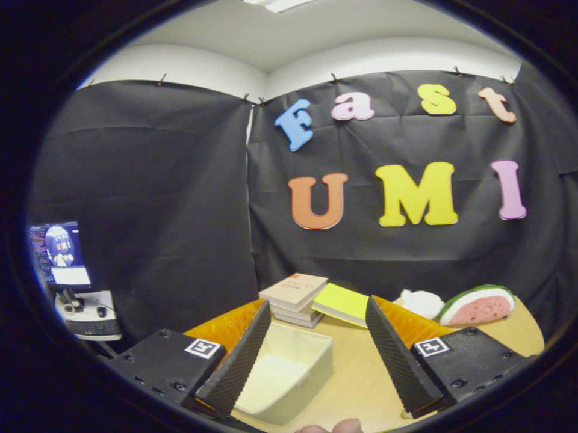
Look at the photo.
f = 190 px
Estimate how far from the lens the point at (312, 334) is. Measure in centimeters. about 31.9 centimeters
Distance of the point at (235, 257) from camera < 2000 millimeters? yes
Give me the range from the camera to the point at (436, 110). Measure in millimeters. about 607 millimeters
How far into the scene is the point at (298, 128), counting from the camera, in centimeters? about 107.9 centimeters
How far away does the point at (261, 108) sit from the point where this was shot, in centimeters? about 127.1 centimeters
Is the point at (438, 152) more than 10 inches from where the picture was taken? yes
